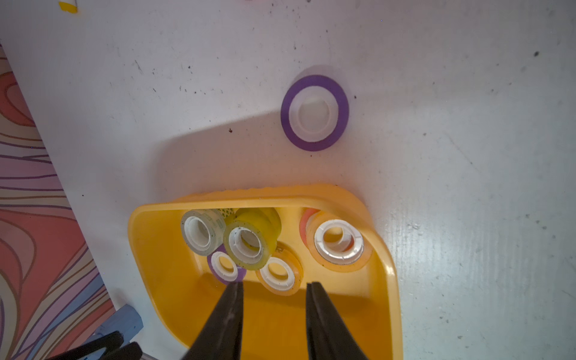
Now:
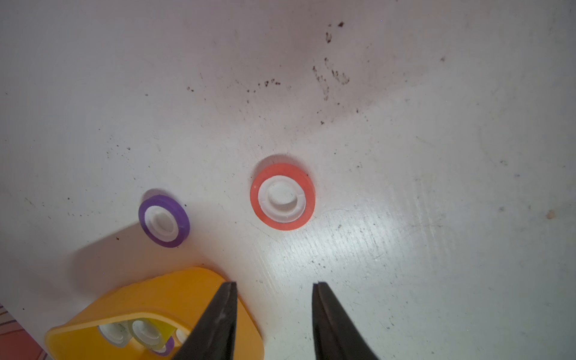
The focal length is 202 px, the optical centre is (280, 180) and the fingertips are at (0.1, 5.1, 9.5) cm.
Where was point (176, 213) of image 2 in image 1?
[341, 103]
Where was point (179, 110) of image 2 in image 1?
out of view
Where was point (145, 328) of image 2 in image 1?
[239, 242]
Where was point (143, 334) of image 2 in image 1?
[236, 247]
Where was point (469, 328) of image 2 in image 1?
out of view
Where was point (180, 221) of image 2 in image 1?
[341, 116]
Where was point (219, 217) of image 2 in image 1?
[401, 123]
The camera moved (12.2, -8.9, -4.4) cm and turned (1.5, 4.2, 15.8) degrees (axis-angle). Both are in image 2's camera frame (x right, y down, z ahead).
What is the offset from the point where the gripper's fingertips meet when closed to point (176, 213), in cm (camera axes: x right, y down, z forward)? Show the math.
In image 1: (341, 103)
Lens distortion: small
Corrected for the turn = (341, 103) rotated by (-1.5, -4.2, -15.8) degrees = (303, 99)
Parallax in x = 303 - 176 = 127 px
Pixels from centre = 303 - 280 = 23 px
Depth = (focal length · move right - pixels from centre · move ahead) / parallax = (202 · 12.2 - 23 · (-4.4)) / 127 = (2464.4 - (-101.2)) / 127 = 2565.6 / 127 = 20.2 cm
Right of the camera ≈ -10.3 cm
Down from the camera ≈ 3.1 cm
Offset = (right, down, depth) - fingertips = (-10.3, 3.1, 20.2) - (0.1, 5.1, 9.5) = (-10.4, -2.0, 10.7) cm
Between the fingers? no
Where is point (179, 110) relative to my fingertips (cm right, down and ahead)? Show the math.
In image 1: out of view, so can't triangulate
Depth by eye ≈ 17.0 cm
Right of the camera ≈ -8.5 cm
Down from the camera ≈ -5.5 cm
Offset = (right, down, depth) - fingertips = (-8.5, -5.5, 17.0) - (0.1, 5.1, 9.5) = (-8.6, -10.6, 7.5) cm
Between the fingers? no
